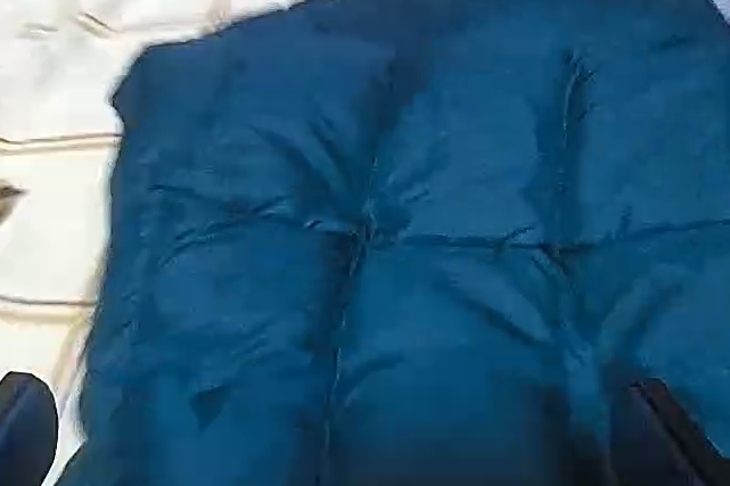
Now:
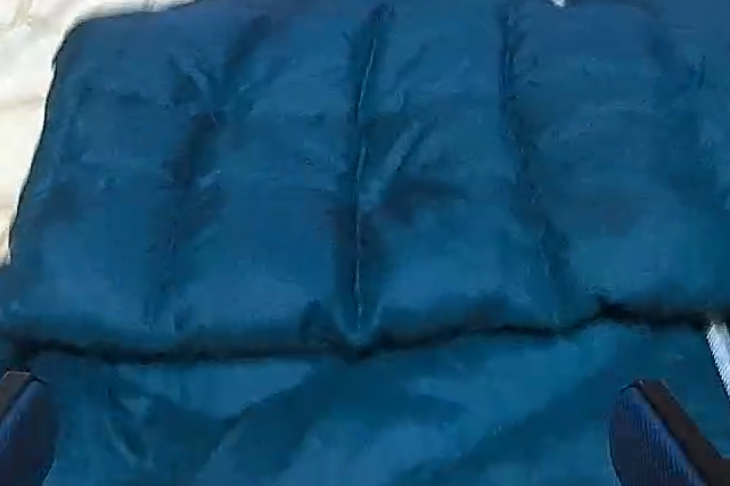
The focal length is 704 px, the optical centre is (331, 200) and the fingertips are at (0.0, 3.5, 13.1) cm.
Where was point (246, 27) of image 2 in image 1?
[383, 78]
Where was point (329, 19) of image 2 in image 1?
[499, 71]
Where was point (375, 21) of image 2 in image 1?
[567, 80]
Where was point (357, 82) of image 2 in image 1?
[558, 188]
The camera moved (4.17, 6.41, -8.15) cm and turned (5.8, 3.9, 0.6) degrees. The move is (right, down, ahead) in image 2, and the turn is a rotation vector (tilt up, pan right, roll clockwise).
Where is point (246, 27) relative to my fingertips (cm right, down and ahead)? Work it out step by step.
In image 1: (383, 78)
Lens distortion: small
Corrected for the turn = (383, 78) rotated by (-5.8, -3.9, -0.6) degrees = (334, 150)
Shift in y = 150 - 27 = 123 px
Pixels from centre = 150 - 200 = -50 px
Depth = (focal length * move down - pixels from centre * move ahead) / shift = (704 * 6.41 - (-50) * (-8.15)) / 123 = (4512.64 - 407.5) / 123 = 4105.14 / 123 = 33.4 cm
Right of the camera ~ -4.1 cm
Down from the camera ~ -8.4 cm
Offset = (right, down, depth) - fingertips = (-4.1, -8.4, 33.4) - (0.0, 3.5, 13.1) = (-4.1, -11.9, 20.3) cm
Between the fingers? no
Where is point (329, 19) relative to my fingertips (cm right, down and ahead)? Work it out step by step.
In image 1: (499, 71)
Lens distortion: small
Corrected for the turn = (499, 71) rotated by (-5.8, -3.9, -0.6) degrees = (446, 143)
Shift in y = 143 - 19 = 124 px
Pixels from centre = 143 - 200 = -57 px
Depth = (focal length * move down - pixels from centre * move ahead) / shift = (704 * 6.41 - (-57) * (-8.15)) / 124 = (4512.64 - 464.55) / 124 = 4048.09 / 124 = 32.6 cm
Right of the camera ~ -0.1 cm
Down from the camera ~ -8.6 cm
Offset = (right, down, depth) - fingertips = (-0.1, -8.6, 32.6) - (0.0, 3.5, 13.1) = (-0.1, -12.1, 19.5) cm
Between the fingers? no
